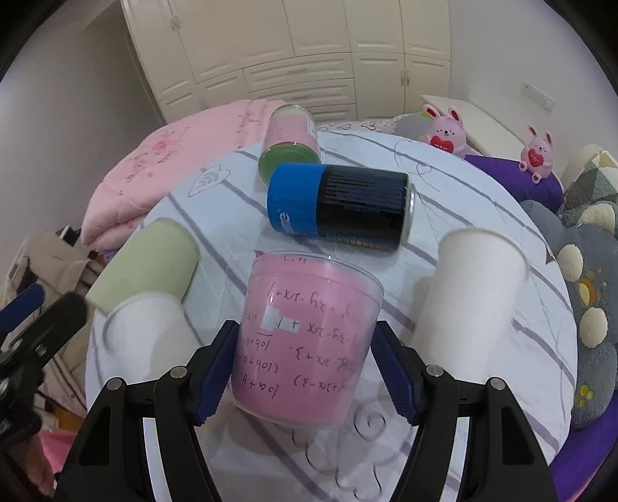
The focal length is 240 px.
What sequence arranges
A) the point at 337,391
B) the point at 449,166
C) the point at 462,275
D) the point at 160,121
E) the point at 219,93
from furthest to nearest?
the point at 160,121 → the point at 219,93 → the point at 449,166 → the point at 462,275 → the point at 337,391

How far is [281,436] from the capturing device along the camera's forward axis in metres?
0.124

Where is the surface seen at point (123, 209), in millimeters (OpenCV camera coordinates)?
(-669, -203, 673)

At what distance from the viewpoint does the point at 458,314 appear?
0.103m

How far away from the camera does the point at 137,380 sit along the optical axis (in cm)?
10.1

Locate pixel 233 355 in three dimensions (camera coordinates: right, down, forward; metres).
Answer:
(-0.034, 0.042, 0.103)

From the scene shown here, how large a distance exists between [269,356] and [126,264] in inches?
5.58

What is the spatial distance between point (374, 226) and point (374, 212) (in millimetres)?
10

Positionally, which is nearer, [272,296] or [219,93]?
[272,296]

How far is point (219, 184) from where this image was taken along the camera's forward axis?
29.3cm

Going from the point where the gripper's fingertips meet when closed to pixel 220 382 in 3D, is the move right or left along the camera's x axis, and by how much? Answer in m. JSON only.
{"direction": "left", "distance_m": 0.036}

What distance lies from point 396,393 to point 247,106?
1.408 metres

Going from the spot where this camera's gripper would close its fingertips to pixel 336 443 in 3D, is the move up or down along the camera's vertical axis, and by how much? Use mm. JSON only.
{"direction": "down", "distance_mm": 75}

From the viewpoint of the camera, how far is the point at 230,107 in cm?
108.5

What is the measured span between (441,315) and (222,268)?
0.182 m

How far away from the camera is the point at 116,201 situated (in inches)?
26.23

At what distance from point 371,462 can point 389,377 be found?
0.077 metres

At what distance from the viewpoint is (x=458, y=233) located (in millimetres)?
124

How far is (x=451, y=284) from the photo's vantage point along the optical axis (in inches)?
4.49

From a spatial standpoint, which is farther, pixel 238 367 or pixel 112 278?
pixel 112 278

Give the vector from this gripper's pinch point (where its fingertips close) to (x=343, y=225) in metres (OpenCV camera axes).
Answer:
(0.027, -0.065, 0.041)

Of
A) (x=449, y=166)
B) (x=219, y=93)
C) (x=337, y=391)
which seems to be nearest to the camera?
(x=337, y=391)

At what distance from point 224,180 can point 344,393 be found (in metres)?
0.294

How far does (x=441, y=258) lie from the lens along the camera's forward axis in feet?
0.435

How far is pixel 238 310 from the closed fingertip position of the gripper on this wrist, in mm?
78

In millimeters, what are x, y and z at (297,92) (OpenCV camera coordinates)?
(-53, -1281, 1437)

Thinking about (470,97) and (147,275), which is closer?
(147,275)
